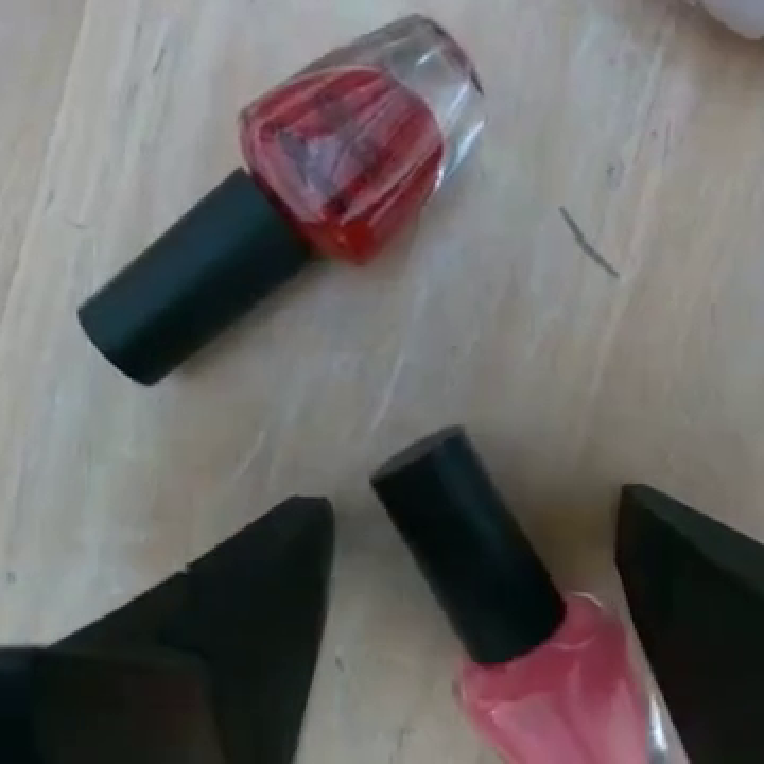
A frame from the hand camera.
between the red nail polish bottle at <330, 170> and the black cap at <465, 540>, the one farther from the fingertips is the red nail polish bottle.
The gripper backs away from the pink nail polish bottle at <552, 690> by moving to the left.
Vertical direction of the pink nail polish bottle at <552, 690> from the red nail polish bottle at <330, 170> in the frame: down
